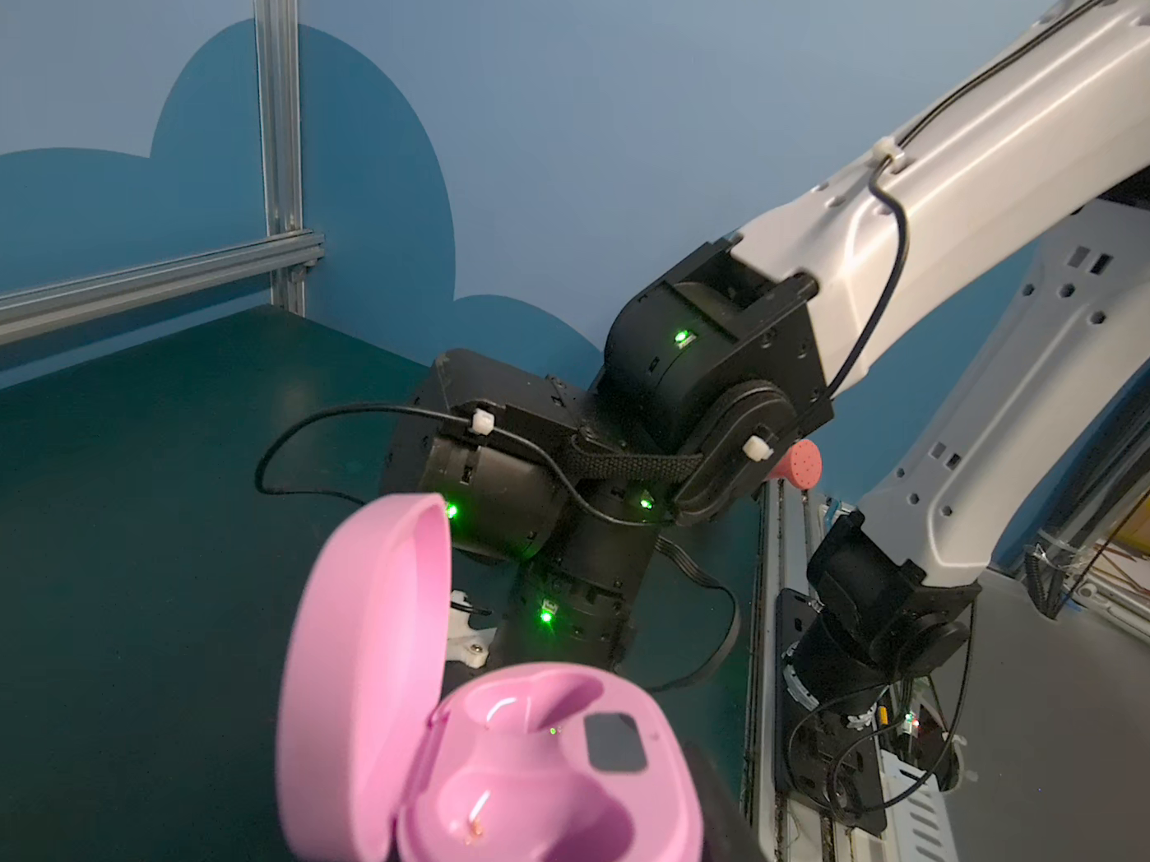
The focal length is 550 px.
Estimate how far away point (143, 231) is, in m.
0.580
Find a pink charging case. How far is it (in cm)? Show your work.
Location: (527, 790)
Endpoints: (280, 699), (653, 699)
Size in pixels = 653 − 280 = 373 px
True size ≈ 5.2 cm
Distance from the camera = focal length × true size / size in pixels = 550 × 5.2 / 373 = 7.7 cm
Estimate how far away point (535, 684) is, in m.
0.088
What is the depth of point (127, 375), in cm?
55.8
